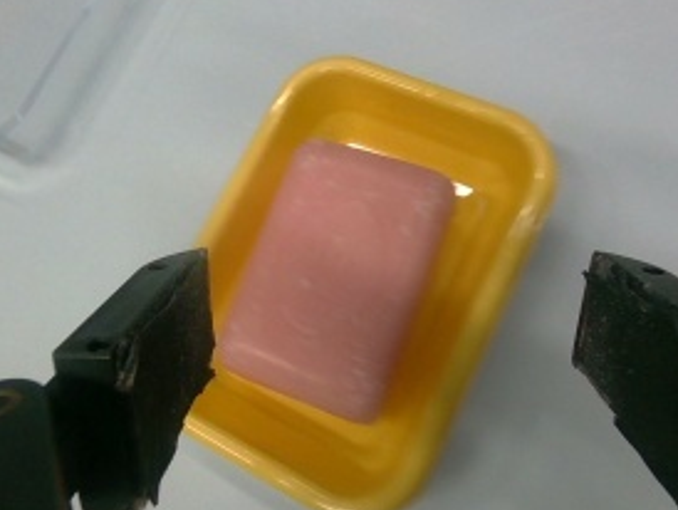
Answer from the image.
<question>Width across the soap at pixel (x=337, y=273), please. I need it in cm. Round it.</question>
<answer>About 5 cm</answer>
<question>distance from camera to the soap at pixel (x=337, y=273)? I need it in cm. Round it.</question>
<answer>About 15 cm</answer>
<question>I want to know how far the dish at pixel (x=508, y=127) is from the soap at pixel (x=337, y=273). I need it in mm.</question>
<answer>About 68 mm</answer>
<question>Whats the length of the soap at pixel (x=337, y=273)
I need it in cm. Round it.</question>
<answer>About 8 cm</answer>
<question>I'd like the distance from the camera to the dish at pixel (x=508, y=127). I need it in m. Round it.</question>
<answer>About 0.16 m</answer>
